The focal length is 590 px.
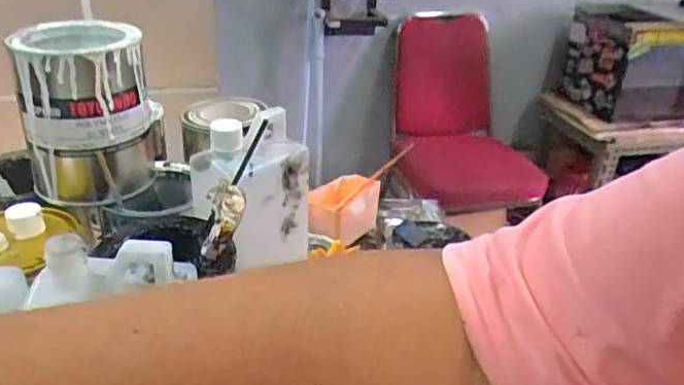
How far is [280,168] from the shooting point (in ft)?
1.660

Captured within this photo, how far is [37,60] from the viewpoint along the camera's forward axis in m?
0.446

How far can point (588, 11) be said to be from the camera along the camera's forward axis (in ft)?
7.633

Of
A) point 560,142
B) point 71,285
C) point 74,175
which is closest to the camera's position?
point 71,285

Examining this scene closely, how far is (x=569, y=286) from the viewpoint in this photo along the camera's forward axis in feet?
0.808

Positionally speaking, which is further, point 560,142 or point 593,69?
point 593,69

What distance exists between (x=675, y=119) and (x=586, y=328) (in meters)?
2.216

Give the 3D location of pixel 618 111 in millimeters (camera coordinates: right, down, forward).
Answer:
(979, -288, 2107)

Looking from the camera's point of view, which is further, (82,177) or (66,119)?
(82,177)

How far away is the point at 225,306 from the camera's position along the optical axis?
192 mm

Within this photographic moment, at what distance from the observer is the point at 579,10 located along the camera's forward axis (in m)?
2.326

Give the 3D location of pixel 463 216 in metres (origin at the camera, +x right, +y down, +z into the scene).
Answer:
(0.378, 0.075, 1.853)

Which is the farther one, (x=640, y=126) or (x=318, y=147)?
(x=318, y=147)

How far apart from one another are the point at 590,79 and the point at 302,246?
2.198 metres

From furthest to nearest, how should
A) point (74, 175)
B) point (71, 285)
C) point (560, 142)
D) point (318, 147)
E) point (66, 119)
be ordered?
point (318, 147), point (560, 142), point (74, 175), point (66, 119), point (71, 285)

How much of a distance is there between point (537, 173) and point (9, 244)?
2.019 meters

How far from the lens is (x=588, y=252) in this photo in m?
0.250

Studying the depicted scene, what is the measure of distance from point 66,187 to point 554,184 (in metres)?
1.856

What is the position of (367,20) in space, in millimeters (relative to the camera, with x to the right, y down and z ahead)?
(88, -605, 2046)

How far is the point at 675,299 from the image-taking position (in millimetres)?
226

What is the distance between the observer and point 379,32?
217.5 cm

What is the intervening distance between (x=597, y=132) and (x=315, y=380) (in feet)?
6.461

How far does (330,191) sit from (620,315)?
558mm
